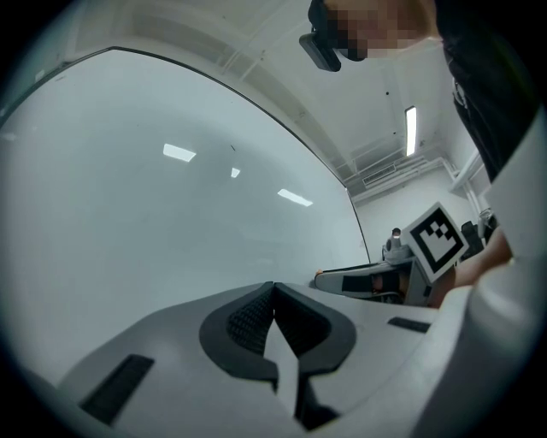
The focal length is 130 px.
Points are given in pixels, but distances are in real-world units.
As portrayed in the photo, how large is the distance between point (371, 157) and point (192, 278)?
4003 millimetres

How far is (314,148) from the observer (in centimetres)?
227.9

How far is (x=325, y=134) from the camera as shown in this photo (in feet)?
7.315

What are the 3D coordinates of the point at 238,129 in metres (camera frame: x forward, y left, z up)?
(0.208, 0.067, 0.167)

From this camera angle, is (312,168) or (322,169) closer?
(312,168)

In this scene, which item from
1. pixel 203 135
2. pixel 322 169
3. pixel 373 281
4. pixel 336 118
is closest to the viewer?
pixel 373 281

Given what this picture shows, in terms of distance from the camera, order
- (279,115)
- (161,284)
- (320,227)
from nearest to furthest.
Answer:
(161,284), (320,227), (279,115)

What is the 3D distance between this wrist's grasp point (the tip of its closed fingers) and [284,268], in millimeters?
63

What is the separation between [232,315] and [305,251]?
0.579 ft

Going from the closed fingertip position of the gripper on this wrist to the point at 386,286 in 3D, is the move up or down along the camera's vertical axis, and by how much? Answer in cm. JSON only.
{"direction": "down", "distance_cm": 2.5}

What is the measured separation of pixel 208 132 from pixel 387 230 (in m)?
4.162

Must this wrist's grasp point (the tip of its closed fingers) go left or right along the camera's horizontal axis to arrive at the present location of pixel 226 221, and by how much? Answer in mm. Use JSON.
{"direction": "left", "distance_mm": 61}

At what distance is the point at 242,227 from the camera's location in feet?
0.487

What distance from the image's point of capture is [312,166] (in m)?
0.422

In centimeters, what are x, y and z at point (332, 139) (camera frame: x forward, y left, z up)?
(219.3, -117.1, 159.0)

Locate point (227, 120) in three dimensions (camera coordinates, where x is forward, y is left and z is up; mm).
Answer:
(198, 86, 184)

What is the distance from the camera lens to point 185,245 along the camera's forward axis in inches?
3.94

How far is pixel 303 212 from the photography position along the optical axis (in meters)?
0.261

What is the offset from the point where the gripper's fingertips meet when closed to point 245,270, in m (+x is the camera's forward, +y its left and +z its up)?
(0.022, 0.038, -0.003)

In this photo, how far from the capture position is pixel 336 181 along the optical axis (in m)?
0.632

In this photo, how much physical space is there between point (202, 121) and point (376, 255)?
4.078 metres

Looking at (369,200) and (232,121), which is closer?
(232,121)

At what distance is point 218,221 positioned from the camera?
13.0 cm

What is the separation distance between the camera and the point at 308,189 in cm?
32.2

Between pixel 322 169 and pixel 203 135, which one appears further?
pixel 322 169

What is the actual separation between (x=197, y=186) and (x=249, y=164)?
0.320 feet

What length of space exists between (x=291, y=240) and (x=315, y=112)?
2409 millimetres
